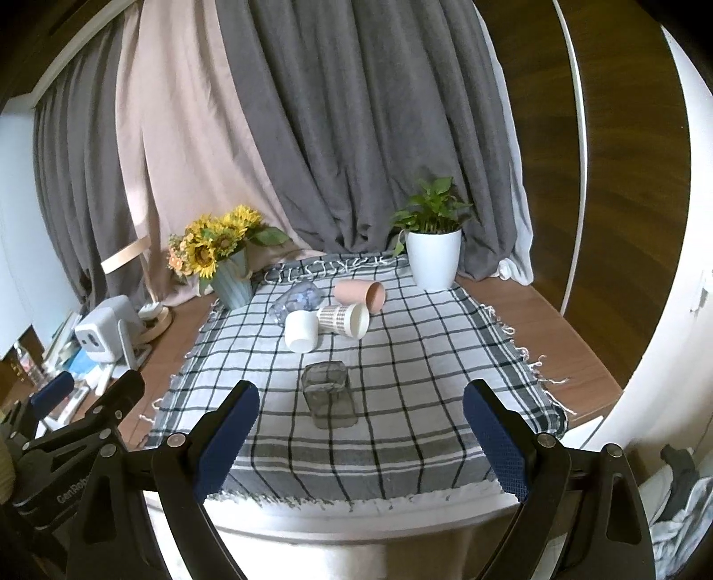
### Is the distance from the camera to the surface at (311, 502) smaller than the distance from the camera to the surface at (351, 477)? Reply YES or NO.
NO

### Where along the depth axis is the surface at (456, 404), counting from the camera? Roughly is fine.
15 inches

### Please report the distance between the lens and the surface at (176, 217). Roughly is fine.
26 inches

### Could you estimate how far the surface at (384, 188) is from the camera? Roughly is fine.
27 inches

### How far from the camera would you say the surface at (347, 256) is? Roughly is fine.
32 inches

